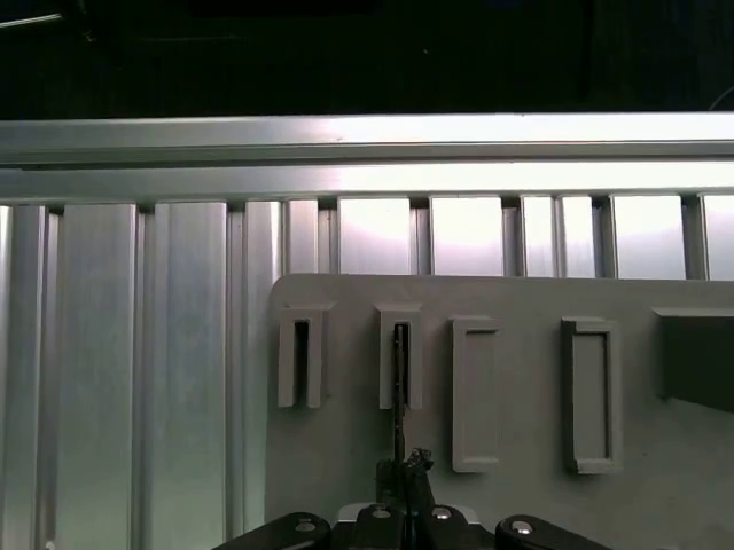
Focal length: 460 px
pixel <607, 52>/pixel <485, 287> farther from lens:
Pixel <607, 52>
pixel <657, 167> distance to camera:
198 mm
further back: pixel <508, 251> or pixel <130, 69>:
Pixel <130, 69>
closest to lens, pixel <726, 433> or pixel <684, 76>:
Pixel <726, 433>
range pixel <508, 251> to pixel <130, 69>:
1089 mm
